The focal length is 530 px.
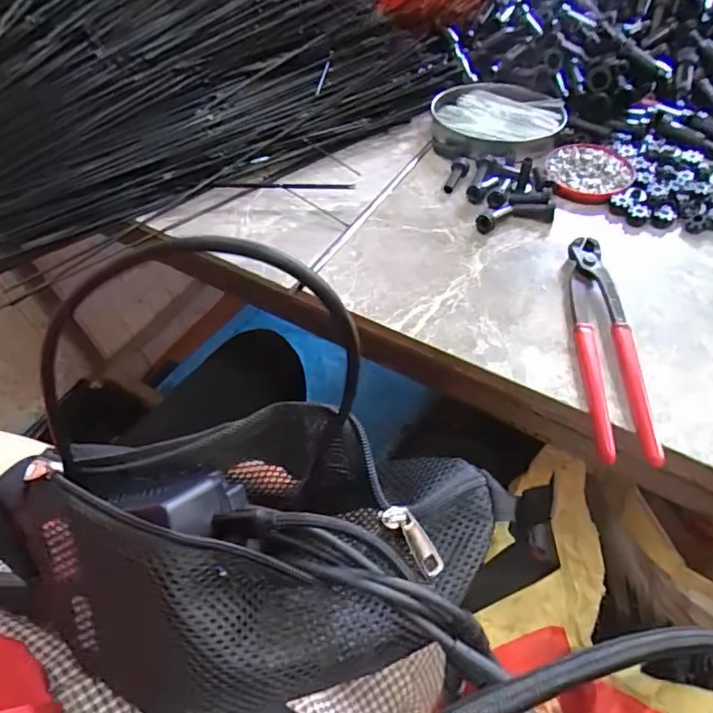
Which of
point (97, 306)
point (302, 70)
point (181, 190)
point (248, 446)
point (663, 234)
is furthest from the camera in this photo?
point (97, 306)

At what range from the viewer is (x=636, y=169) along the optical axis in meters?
0.51

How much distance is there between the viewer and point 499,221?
48.5cm

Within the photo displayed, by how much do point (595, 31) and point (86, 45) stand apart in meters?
0.56

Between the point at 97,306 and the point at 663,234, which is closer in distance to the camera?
the point at 663,234

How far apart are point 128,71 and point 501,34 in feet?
1.37

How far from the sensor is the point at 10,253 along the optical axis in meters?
0.48

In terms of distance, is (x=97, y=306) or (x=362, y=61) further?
(x=97, y=306)

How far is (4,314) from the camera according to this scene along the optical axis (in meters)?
0.96

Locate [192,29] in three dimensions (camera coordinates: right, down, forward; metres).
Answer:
(-0.180, -0.358, 0.581)

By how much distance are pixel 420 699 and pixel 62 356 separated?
95.0 cm

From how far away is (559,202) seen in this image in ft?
1.63

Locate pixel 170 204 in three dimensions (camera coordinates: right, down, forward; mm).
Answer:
(-185, -150, 524)

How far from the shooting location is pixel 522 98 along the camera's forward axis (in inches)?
22.69

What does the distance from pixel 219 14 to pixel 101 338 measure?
0.85 m

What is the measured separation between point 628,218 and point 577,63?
215 millimetres

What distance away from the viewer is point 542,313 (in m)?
0.42

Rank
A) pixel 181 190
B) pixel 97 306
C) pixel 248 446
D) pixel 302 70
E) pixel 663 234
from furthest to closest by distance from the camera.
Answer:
pixel 97 306 > pixel 302 70 > pixel 181 190 > pixel 663 234 > pixel 248 446

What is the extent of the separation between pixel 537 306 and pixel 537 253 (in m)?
0.06

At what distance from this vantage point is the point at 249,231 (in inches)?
19.68

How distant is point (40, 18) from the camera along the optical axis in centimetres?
55.6

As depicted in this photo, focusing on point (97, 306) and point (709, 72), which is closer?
point (709, 72)

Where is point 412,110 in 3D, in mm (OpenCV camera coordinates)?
(61, -271, 584)
